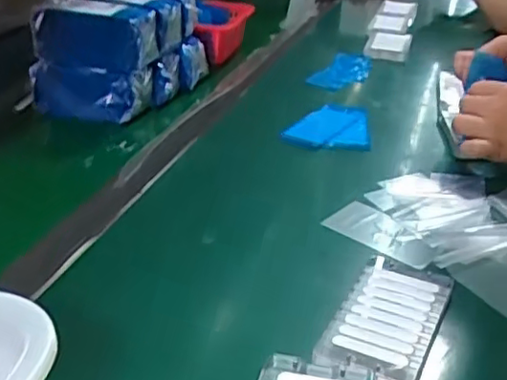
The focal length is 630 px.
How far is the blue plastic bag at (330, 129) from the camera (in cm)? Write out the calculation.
Edge pixels: (281, 133), (369, 135)
Physical size ≈ 10.3 cm
Size in pixels = √((369 - 281)² + (135 - 133)²) = 88 px
Depth = focal length × physical size / size in pixels = 630 × 10.3 / 88 = 73.7 cm
